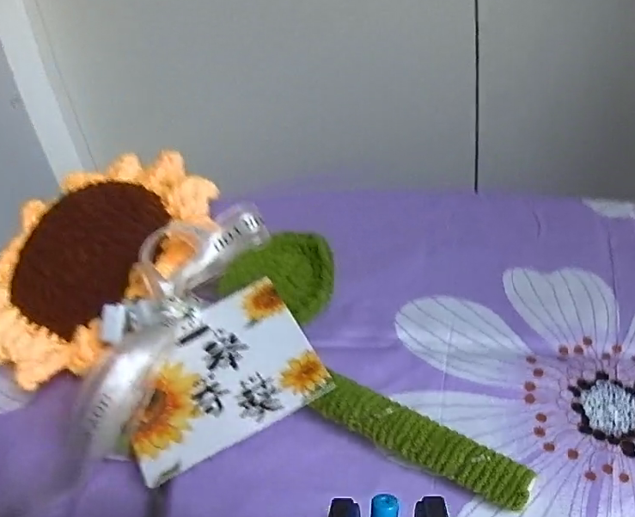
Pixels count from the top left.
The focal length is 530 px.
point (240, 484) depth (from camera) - 25 cm.
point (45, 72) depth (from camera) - 63 cm.
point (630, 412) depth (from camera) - 24 cm.
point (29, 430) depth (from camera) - 31 cm.
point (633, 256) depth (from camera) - 34 cm.
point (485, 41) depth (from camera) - 53 cm.
